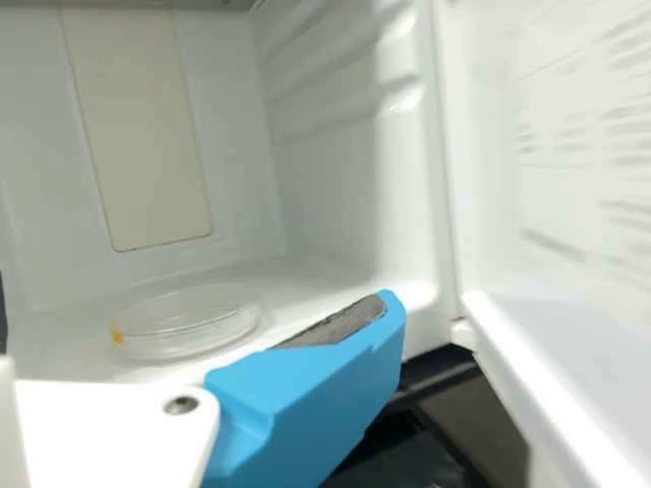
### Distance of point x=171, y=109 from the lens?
Somewhere near 0.469 m.

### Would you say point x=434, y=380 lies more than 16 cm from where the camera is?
yes

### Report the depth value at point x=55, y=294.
It's roughly 0.440 m from the lens.

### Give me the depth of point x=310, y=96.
Roughly 0.418 m from the viewpoint.

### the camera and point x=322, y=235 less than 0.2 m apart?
no

